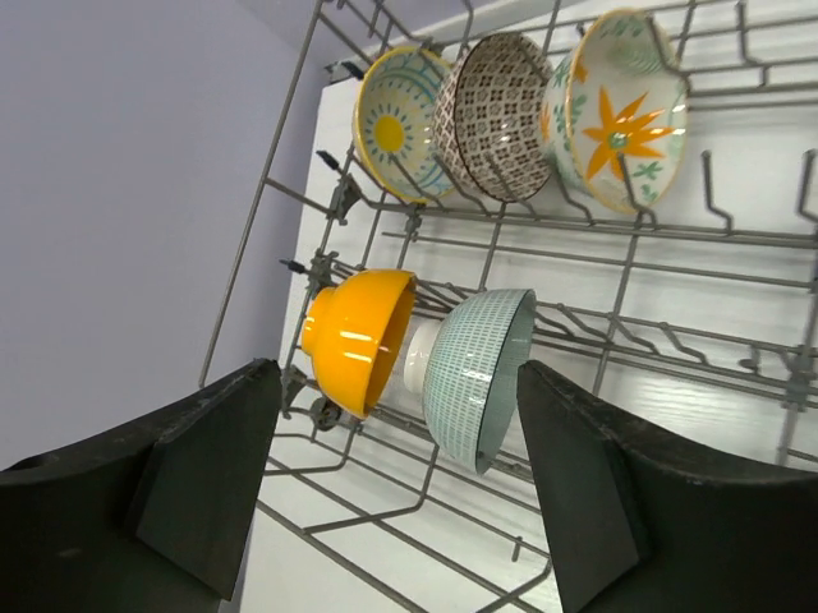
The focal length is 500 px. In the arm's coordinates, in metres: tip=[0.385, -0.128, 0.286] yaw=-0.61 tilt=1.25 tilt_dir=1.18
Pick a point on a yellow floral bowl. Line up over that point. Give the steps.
Yellow floral bowl: at (611, 102)
Going straight down, the gripper lands at: (602, 421)
Error right in the image ~ 0.042 m
Error up in the image ~ 0.216 m
Image right, in the arm's axes = (cos(yaw), sin(yaw)) = (cos(-0.61), sin(-0.61)) = (0.820, -0.573)
Image up, in the arm's axes = (-sin(yaw), cos(yaw)) = (0.573, 0.820)
Move = error right * image right + error up * image up = 0.042 * (0.820, -0.573) + 0.216 * (0.573, 0.820) = (0.158, 0.153) m
Goal = tip + move = (0.385, -0.128) + (0.158, 0.153) = (0.543, 0.025) m
Distance to move = sqrt(0.158**2 + 0.153**2) = 0.220 m
Lined up to begin with (within 0.02 m)? 0.220 >= 0.02, so no
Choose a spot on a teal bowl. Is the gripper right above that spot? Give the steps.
Teal bowl: at (481, 348)
Going straight down, the gripper lands at: (602, 421)
Error right in the image ~ -0.023 m
Error up in the image ~ 0.029 m
Image right, in the arm's axes = (cos(yaw), sin(yaw)) = (cos(-0.61), sin(-0.61)) = (0.820, -0.573)
Image up, in the arm's axes = (-sin(yaw), cos(yaw)) = (0.573, 0.820)
Move = error right * image right + error up * image up = -0.023 * (0.820, -0.573) + 0.029 * (0.573, 0.820) = (-0.002, 0.037) m
Goal = tip + move = (0.385, -0.128) + (-0.002, 0.037) = (0.383, -0.091) m
Distance to move = sqrt((-0.002)**2 + 0.037**2) = 0.037 m
Lined up (within 0.02 m)? 0.037 >= 0.02, so no
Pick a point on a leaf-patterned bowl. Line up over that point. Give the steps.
Leaf-patterned bowl: at (401, 83)
Going straight down, the gripper lands at: (602, 421)
Error right in the image ~ -0.111 m
Error up in the image ~ 0.280 m
Image right, in the arm's axes = (cos(yaw), sin(yaw)) = (cos(-0.61), sin(-0.61)) = (0.820, -0.573)
Image up, in the arm's axes = (-sin(yaw), cos(yaw)) = (0.573, 0.820)
Move = error right * image right + error up * image up = -0.111 * (0.820, -0.573) + 0.280 * (0.573, 0.820) = (0.069, 0.293) m
Goal = tip + move = (0.385, -0.128) + (0.069, 0.293) = (0.454, 0.165) m
Distance to move = sqrt(0.069**2 + 0.293**2) = 0.301 m
Lined up to begin with (within 0.02 m)? 0.301 >= 0.02, so no
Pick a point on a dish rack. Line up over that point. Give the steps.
Dish rack: at (768, 83)
Going straight down, the gripper lands at: (602, 421)
Error right in the image ~ 0.134 m
Error up in the image ~ 0.213 m
Image right, in the arm's axes = (cos(yaw), sin(yaw)) = (cos(-0.61), sin(-0.61)) = (0.820, -0.573)
Image up, in the arm's axes = (-sin(yaw), cos(yaw)) = (0.573, 0.820)
Move = error right * image right + error up * image up = 0.134 * (0.820, -0.573) + 0.213 * (0.573, 0.820) = (0.232, 0.098) m
Goal = tip + move = (0.385, -0.128) + (0.232, 0.098) = (0.617, -0.030) m
Distance to move = sqrt(0.232**2 + 0.098**2) = 0.252 m
Lined up to begin with (within 0.02 m)? 0.252 >= 0.02, so no
